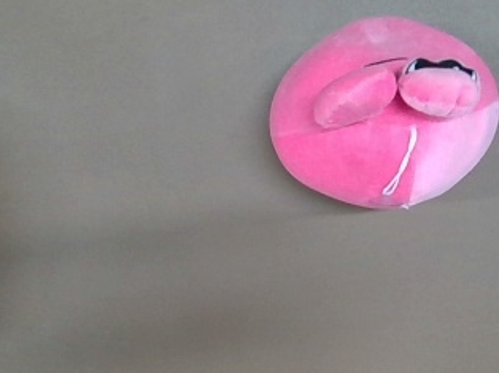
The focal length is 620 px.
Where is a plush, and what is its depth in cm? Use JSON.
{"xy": [383, 116], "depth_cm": 44.4}
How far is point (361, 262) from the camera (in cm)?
62.3
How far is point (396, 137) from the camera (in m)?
0.451
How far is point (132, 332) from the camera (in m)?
0.651
